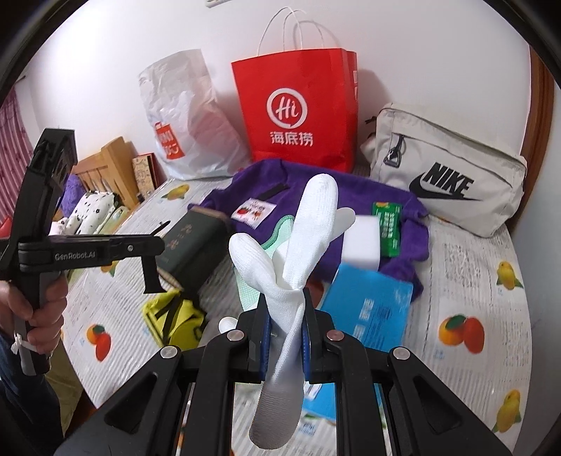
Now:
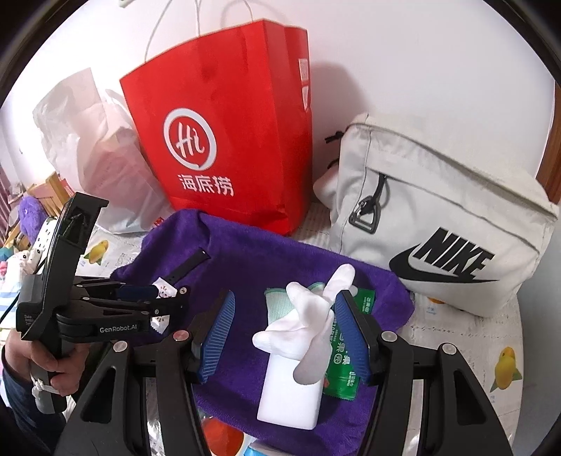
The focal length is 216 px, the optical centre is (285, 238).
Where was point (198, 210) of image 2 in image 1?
[281, 158]
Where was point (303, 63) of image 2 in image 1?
[355, 73]
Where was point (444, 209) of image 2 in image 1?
[437, 152]
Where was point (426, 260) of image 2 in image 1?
[430, 182]
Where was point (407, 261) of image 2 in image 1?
[419, 183]
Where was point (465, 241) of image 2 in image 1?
[452, 170]
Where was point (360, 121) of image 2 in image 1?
[388, 106]
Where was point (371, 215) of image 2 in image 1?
[396, 158]
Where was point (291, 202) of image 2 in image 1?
[347, 153]
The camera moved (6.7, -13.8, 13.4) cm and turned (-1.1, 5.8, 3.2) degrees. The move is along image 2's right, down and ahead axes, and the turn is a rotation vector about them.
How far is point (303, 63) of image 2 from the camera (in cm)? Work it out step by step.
In image 1: (355, 73)
Lens distortion: too large to triangulate
Estimated depth ≈ 18.8 cm
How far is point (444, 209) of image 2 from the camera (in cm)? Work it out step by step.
In image 1: (437, 152)
Lens distortion: too large to triangulate
Estimated depth ≈ 16.6 cm
